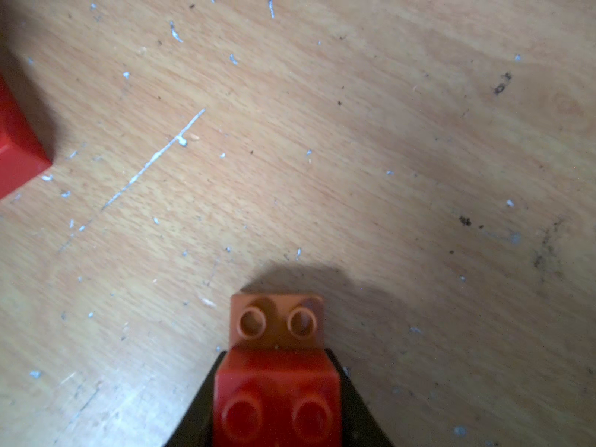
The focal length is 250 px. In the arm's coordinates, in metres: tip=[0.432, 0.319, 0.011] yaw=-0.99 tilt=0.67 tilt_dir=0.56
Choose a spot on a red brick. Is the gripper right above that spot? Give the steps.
Red brick: at (276, 402)
Going straight down, the gripper lands at: (270, 364)
Offset right in the image ≈ 0.001 m
Offset up in the image ≈ -0.001 m
Image right, in the arm's axes = (cos(yaw), sin(yaw)) = (cos(-0.99), sin(-0.99)) = (0.549, -0.836)
Image up, in the arm's axes = (-sin(yaw), cos(yaw)) = (0.836, 0.549)
Move = offset right * image right + offset up * image up = 0.001 * (0.549, -0.836) + (-0.001) * (0.836, 0.549) = (0.000, -0.001) m
New position = tip + move = (0.432, 0.319) + (0.000, -0.001) = (0.432, 0.318) m
Distance to move = sqrt(0.000^2 + (-0.001)^2) = 0.001 m
Lined up (within 0.02 m)? 0.001 < 0.02, so yes
